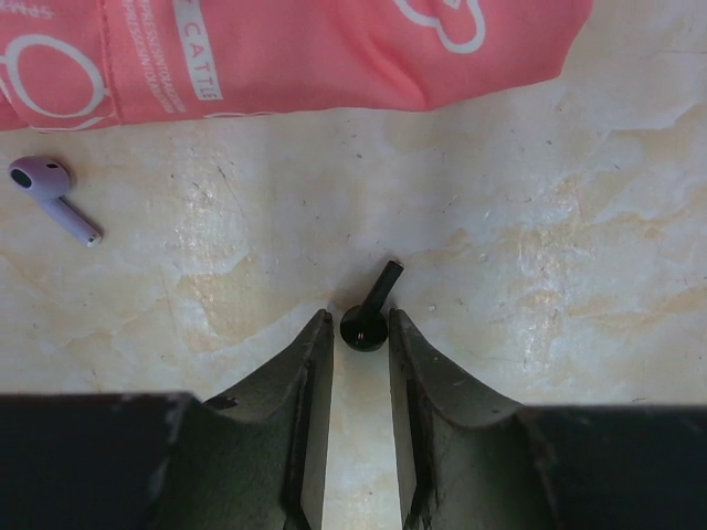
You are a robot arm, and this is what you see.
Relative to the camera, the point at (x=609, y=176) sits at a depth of 13.6 cm.
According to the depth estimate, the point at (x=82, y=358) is 16.2 cm from the camera.
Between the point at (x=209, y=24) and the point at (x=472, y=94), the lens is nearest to the point at (x=209, y=24).
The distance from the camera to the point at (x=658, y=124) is 13.1 cm.
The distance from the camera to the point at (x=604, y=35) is 12.6 cm.
